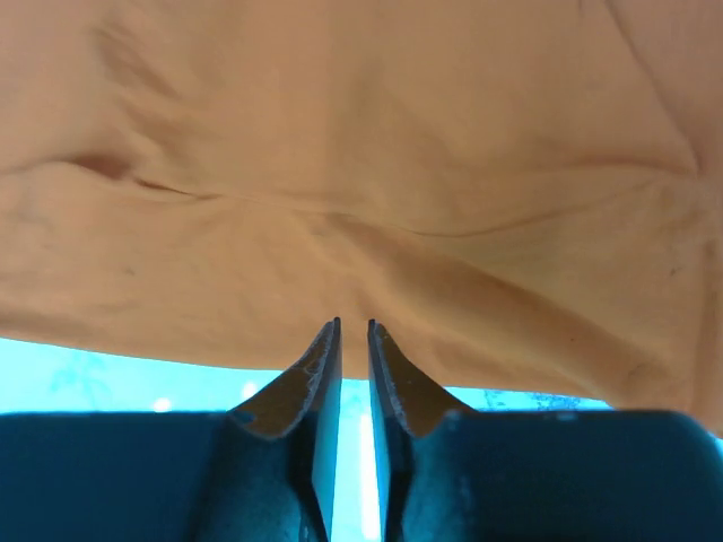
Next: the surface at 515,85 or the surface at 469,247, which is closer to the camera?
surface at 515,85
Distance between the surface at 164,254 and the surface at 588,163 please
[mm]
196
For the surface at 164,254 and the surface at 588,163, which is farther from the camera?
surface at 164,254
how much behind the surface at 630,271 is the surface at 62,219
[mm]
90
Could you estimate how far the surface at 606,297 is from the camera in mm?
159
